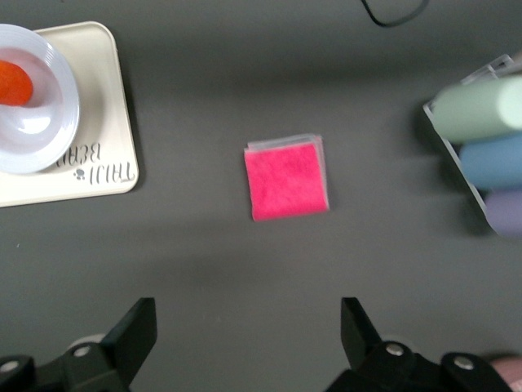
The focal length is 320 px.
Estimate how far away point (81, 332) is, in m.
0.581
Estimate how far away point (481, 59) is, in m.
0.467
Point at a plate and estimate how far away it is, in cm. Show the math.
Position in the image: (37, 130)
Opposite edges: (39, 36), (39, 170)
Span in pixels = 170 - 36 = 134 px
Physical span ≈ 20.4 cm
Distance from the camera = focal length × physical span / span in pixels = 320 × 20.4 / 134 = 48.7 cm
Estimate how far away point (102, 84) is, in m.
0.508
